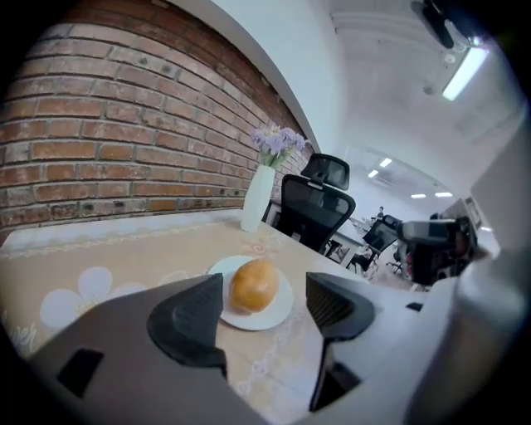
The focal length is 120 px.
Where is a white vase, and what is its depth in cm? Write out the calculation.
Position in the image: (259, 193)
Edges: (246, 195), (268, 202)
Apparent size = √((268 - 246)² + (202 - 195)²) = 23 px
True size ≈ 7.1 cm
Distance from the camera = focal length · true size / apparent size = 120 · 7.1 / 23 = 37.0 cm
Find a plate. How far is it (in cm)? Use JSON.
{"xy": [274, 315], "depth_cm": 16.1}
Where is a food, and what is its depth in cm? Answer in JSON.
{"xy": [255, 282], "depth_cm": 14.6}
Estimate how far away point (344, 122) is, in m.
2.003
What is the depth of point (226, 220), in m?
0.436
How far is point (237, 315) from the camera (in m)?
0.144
